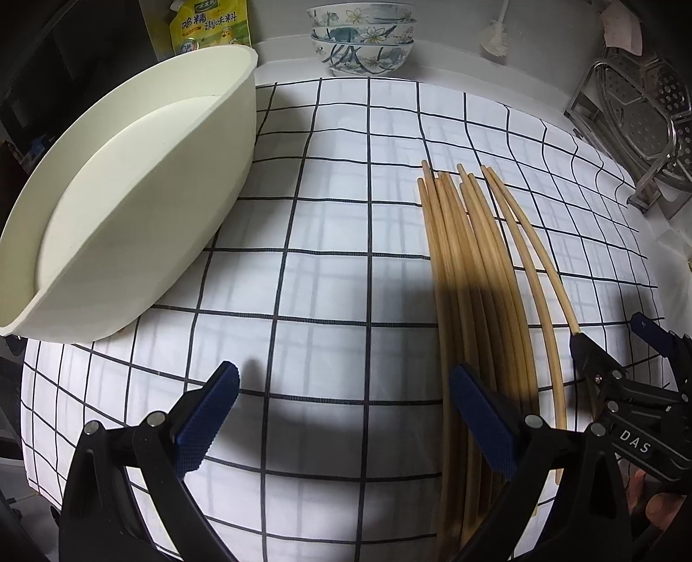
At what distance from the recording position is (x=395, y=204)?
0.160 meters

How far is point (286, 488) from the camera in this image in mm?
98

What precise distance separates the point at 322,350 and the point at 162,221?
9.5cm

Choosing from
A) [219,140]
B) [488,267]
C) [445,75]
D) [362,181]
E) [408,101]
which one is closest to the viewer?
[219,140]

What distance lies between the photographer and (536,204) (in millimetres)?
169

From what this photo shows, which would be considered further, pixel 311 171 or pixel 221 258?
pixel 311 171

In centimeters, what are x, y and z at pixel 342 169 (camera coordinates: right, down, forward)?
(-0.2, -8.4, 17.1)

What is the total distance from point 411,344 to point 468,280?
50 millimetres

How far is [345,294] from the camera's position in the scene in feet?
0.449

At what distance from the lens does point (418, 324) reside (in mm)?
131

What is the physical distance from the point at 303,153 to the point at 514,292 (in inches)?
6.76

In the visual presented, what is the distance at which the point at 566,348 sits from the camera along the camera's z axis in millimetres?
125

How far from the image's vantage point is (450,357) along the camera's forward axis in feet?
0.402

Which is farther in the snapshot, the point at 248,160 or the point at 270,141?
the point at 270,141

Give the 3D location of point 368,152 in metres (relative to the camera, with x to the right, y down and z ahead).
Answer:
(0.017, -0.103, 0.180)

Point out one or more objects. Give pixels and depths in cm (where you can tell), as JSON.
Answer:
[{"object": "checked cloth", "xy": [328, 241], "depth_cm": 14.9}, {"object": "yellow seasoning pouch", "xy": [207, 23]}, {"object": "large cream basin", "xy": [126, 207], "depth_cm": 6.6}]

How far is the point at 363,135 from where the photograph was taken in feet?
0.617

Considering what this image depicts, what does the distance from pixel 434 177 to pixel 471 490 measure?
19.7 centimetres
